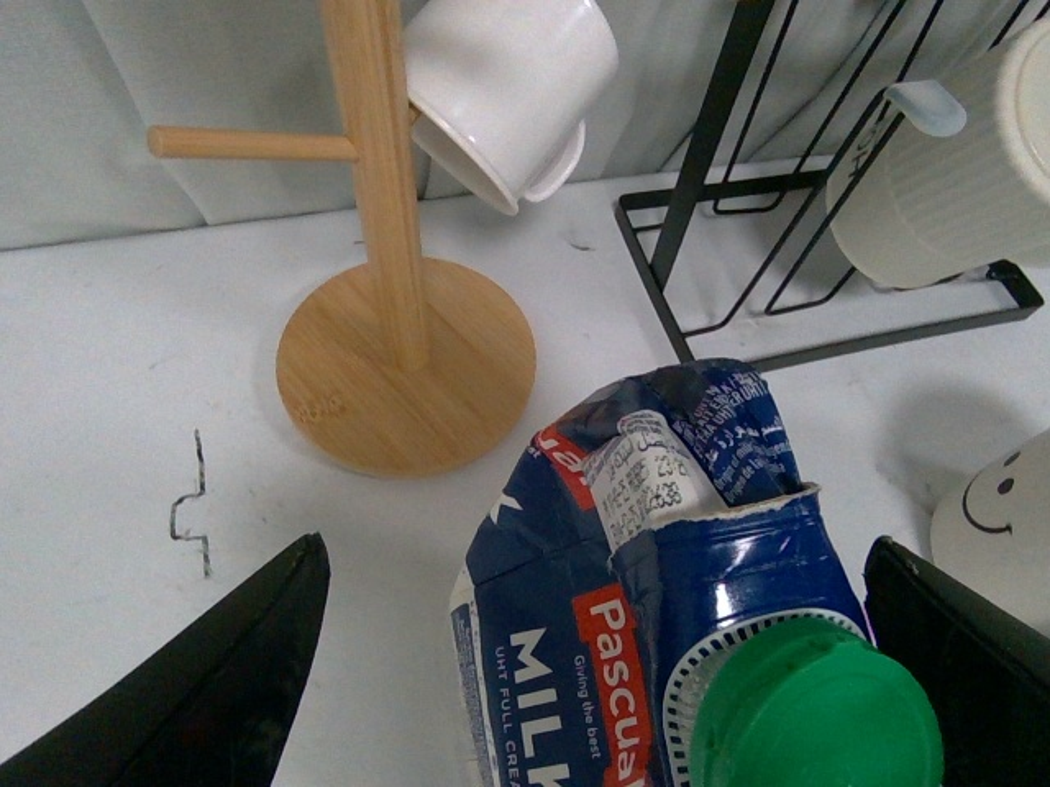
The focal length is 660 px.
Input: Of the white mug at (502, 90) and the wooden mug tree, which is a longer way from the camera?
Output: The wooden mug tree sits farther back.
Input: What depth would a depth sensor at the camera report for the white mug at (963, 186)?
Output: It's roughly 9.4 inches from the lens.
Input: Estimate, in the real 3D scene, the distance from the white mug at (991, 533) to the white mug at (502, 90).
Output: Looks like 10.3 inches.
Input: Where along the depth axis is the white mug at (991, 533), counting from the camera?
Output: It's about 10.6 inches away.
